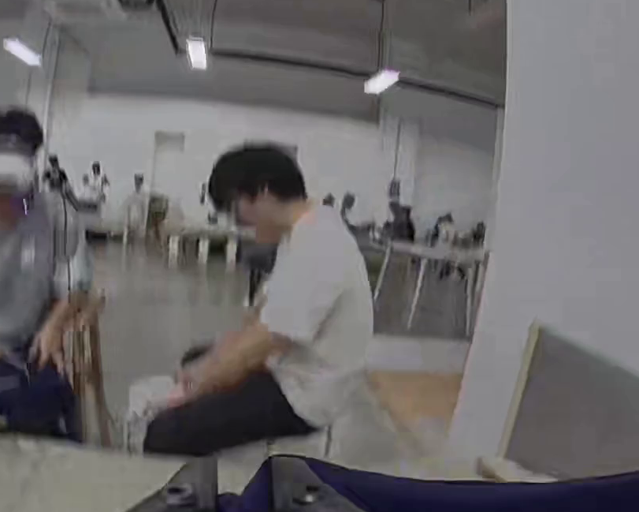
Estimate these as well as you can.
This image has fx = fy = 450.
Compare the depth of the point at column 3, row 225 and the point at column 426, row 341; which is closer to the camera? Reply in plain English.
Of the two, the point at column 3, row 225 and the point at column 426, row 341, the one nearest the camera is the point at column 3, row 225.
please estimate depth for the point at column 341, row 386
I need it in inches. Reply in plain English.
Seen from the camera, the point at column 341, row 386 lies at a depth of 44.9 in.
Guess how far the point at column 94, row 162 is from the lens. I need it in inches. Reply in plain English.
The point at column 94, row 162 sits 295.9 in from the camera.
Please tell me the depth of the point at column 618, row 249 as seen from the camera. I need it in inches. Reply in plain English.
From the viewpoint of this photo, the point at column 618, row 249 is 37.4 in away.
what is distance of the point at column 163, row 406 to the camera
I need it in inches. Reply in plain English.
Looking through the camera, the point at column 163, row 406 is about 42.0 in away.
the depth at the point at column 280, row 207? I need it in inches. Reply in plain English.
From the viewpoint of this photo, the point at column 280, row 207 is 46.1 in away.
